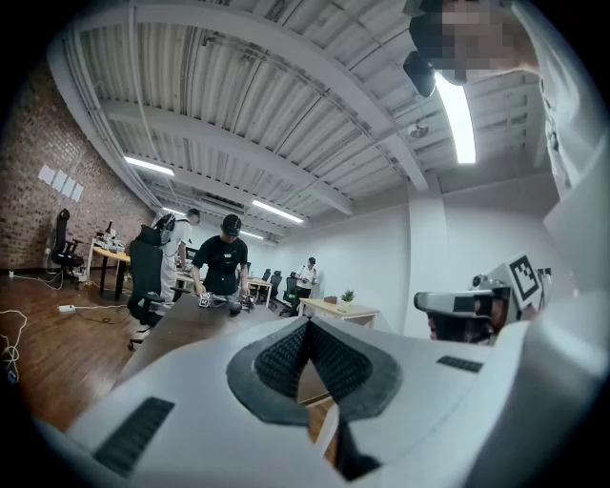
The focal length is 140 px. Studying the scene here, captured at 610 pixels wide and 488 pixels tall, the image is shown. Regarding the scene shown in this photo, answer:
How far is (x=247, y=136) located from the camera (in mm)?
1828

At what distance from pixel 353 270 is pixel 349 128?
8.009ft

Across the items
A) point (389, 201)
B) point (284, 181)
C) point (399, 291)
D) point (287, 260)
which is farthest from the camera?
point (287, 260)

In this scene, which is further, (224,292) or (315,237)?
(315,237)

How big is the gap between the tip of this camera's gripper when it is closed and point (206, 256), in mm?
1429

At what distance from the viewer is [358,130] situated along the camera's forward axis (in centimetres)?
152.5

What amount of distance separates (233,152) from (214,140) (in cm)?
32.6

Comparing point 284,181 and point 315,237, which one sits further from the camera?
point 315,237

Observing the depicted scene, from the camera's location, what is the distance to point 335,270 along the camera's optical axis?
10.488ft

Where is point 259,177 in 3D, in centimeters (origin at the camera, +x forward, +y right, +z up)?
(279.2, -98.7, 140.7)

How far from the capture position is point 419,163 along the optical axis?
1.578 meters

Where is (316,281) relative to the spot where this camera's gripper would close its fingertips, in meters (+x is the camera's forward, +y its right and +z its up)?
(3.419, 0.249, -0.880)

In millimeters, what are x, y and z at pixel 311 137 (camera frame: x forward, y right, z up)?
(1773, 64, 1522)

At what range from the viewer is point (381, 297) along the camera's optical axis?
7.234 feet

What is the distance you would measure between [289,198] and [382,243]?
236.9cm

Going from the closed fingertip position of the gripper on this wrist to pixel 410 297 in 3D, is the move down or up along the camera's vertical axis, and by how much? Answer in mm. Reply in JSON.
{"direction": "down", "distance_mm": 684}

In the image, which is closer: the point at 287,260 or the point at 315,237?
the point at 315,237

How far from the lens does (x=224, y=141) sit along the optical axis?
5.494 feet

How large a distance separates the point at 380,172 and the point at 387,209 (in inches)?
27.04

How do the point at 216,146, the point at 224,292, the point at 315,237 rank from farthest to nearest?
the point at 315,237 → the point at 216,146 → the point at 224,292

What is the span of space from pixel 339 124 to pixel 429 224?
1831 mm

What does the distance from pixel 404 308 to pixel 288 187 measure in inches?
125.98

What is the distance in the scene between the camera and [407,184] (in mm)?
2038

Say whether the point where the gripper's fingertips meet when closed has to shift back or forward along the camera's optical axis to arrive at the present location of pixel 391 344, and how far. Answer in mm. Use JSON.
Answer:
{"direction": "back", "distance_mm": 48}

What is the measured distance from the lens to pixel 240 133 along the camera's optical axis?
5.837ft

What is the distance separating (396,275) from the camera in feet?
6.876

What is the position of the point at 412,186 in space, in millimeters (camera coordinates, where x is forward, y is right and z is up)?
(1967, 1738, 960)
